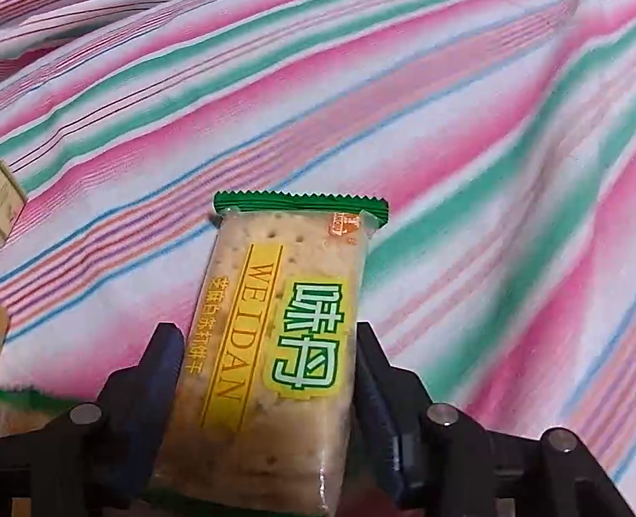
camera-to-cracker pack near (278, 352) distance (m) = 0.11
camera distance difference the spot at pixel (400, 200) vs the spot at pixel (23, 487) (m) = 0.11
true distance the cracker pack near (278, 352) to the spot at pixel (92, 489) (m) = 0.06
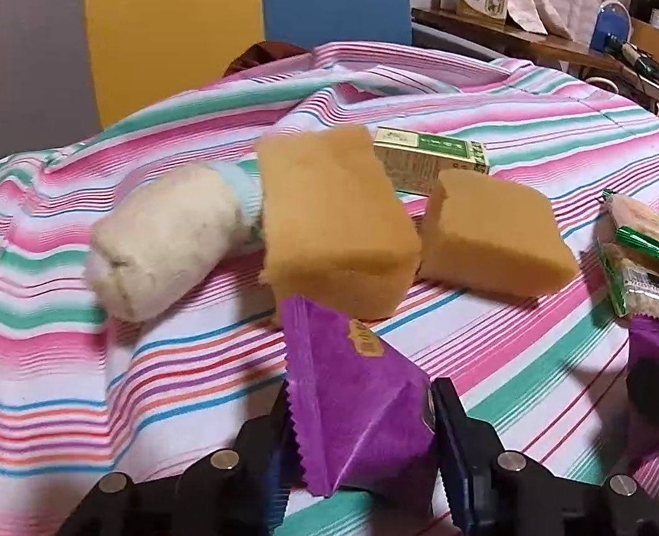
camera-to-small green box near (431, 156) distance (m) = 0.21
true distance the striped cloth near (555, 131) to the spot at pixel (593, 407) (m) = 0.32
